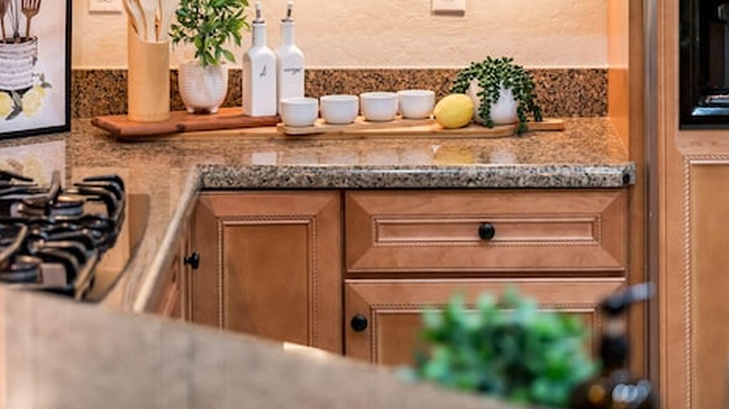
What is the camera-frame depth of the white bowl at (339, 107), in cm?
362.9
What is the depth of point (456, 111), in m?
3.61
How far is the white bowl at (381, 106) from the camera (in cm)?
366.6
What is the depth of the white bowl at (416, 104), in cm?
369.5
